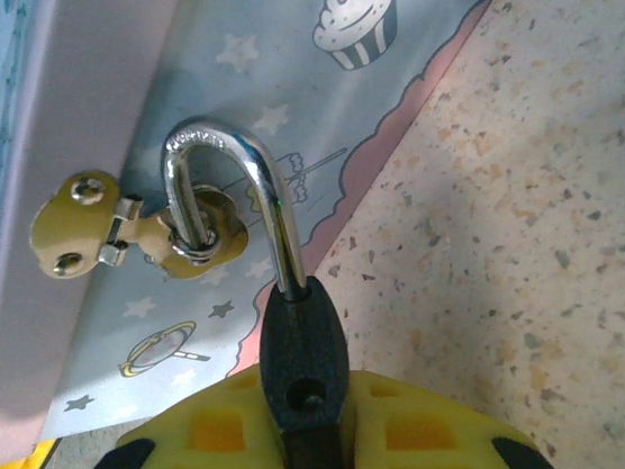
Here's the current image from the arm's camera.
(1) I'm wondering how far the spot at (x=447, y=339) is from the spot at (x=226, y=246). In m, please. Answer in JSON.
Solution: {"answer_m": 0.050}
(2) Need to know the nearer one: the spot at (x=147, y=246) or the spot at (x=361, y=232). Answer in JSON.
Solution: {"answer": "spot at (x=147, y=246)"}
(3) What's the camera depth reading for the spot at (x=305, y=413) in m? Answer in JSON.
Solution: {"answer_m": 0.066}
